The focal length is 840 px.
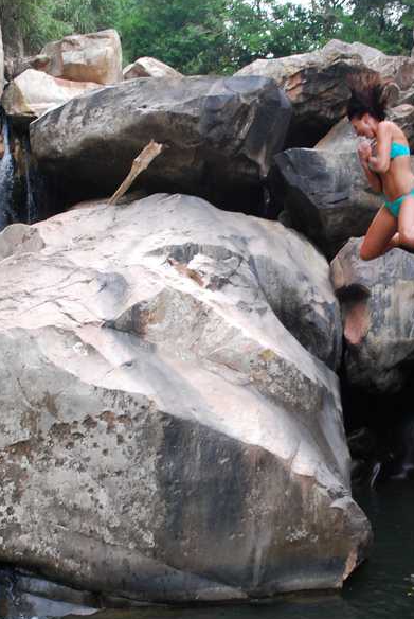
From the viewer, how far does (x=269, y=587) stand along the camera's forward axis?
875 centimetres

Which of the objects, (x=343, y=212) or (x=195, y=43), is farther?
(x=195, y=43)

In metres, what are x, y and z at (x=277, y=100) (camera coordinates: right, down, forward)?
(1.13, -3.31, 13.40)

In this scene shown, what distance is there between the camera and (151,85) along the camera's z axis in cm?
1338

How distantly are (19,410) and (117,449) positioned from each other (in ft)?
3.62

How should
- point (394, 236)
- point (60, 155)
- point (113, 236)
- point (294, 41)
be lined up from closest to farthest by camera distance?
point (394, 236)
point (113, 236)
point (60, 155)
point (294, 41)

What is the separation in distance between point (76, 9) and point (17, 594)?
69.2 ft

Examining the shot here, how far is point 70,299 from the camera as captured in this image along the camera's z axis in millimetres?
9843

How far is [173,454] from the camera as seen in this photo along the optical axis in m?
8.71

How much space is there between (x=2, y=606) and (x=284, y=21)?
22.5 m

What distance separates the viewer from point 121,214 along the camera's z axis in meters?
12.5

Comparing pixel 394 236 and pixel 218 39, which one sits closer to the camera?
pixel 394 236

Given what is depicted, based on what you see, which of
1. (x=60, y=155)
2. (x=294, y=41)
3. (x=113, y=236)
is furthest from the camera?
(x=294, y=41)

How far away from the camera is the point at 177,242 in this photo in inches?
436

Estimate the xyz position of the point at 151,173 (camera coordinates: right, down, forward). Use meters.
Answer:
(-0.86, -2.13, 13.37)

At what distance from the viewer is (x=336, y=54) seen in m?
16.2

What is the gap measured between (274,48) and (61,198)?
1420 centimetres

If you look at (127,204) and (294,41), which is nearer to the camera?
(127,204)

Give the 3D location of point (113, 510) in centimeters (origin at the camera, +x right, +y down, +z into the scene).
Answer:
(-96, 207, 864)

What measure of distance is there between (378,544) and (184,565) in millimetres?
3135

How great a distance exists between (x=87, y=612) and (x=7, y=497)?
142cm

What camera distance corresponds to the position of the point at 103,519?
28.3ft

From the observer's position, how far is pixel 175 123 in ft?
42.2
